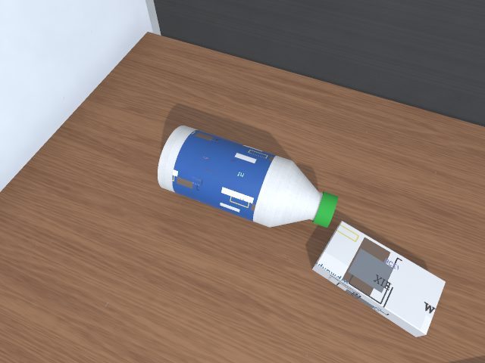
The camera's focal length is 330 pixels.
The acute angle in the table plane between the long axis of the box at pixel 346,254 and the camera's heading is 57°.
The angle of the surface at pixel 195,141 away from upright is 83°.
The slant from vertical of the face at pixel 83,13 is 0°.
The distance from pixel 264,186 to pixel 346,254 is 3.8 inches.
